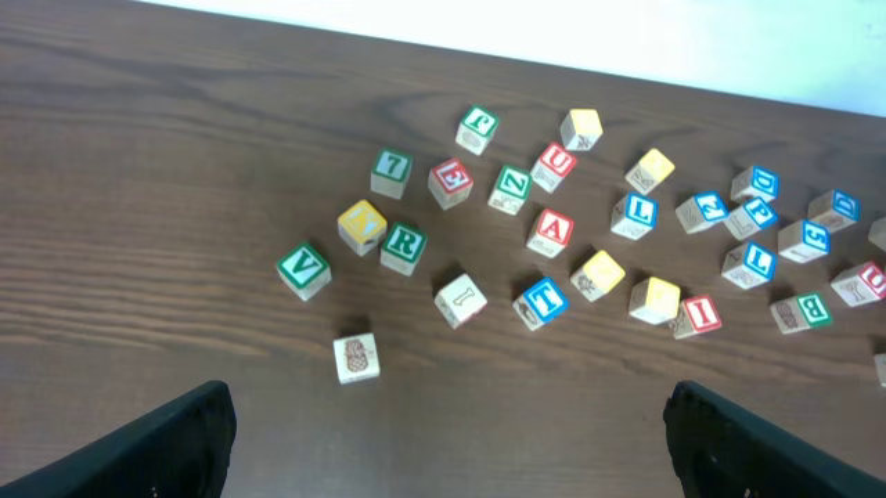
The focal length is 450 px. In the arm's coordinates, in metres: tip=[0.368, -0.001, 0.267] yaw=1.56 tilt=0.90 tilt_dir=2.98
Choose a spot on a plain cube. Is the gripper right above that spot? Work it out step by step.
Plain cube: at (357, 367)
Where the gripper would land: (377, 440)
Error right in the picture ~ -0.020 m
Error up in the picture ~ 0.049 m
Picture right, in the arm's axes = (cos(yaw), sin(yaw)) = (cos(1.56), sin(1.56)) = (0.011, 1.000)
Picture up, in the arm's axes = (-sin(yaw), cos(yaw)) = (-1.000, 0.011)
Move = error right * picture right + error up * picture up = -0.020 * (0.011, 1.000) + 0.049 * (-1.000, 0.011) = (-0.049, -0.019) m
New position = tip + move = (0.368, -0.001) + (-0.049, -0.019) = (0.319, -0.020) m
Distance to move = sqrt((-0.049)**2 + (-0.019)**2) = 0.053 m
Lined up (within 0.02 m)? 0.053 >= 0.02, so no
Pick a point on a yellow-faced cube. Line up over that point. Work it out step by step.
Yellow-faced cube: at (362, 222)
Where the gripper would land: (377, 440)
Error right in the picture ~ -0.026 m
Error up in the picture ~ 0.167 m
Picture right, in the arm's axes = (cos(yaw), sin(yaw)) = (cos(1.56), sin(1.56)) = (0.011, 1.000)
Picture up, in the arm's axes = (-sin(yaw), cos(yaw)) = (-1.000, 0.011)
Move = error right * picture right + error up * picture up = -0.026 * (0.011, 1.000) + 0.167 * (-1.000, 0.011) = (-0.167, -0.024) m
New position = tip + move = (0.368, -0.001) + (-0.167, -0.024) = (0.201, -0.025) m
Distance to move = sqrt((-0.167)**2 + (-0.024)**2) = 0.169 m
Lined up before the move (within 0.02 m)? 0.169 >= 0.02, so no
